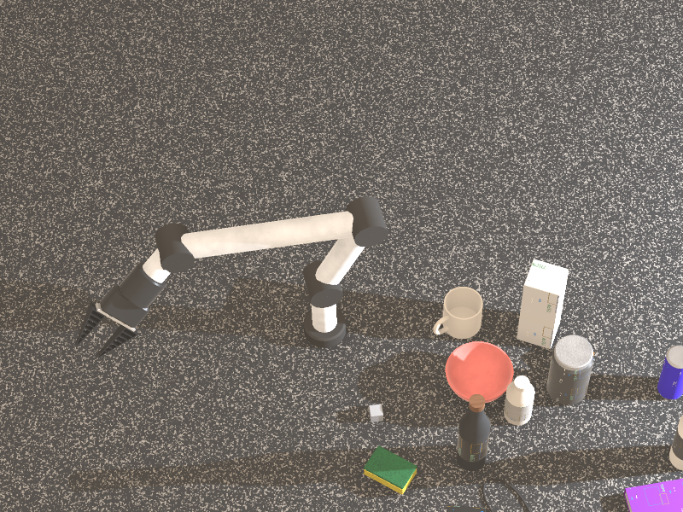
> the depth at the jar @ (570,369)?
3.33 meters
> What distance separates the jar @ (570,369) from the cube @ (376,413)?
0.40 meters
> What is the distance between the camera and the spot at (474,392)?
3.47 meters
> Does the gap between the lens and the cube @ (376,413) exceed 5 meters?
no
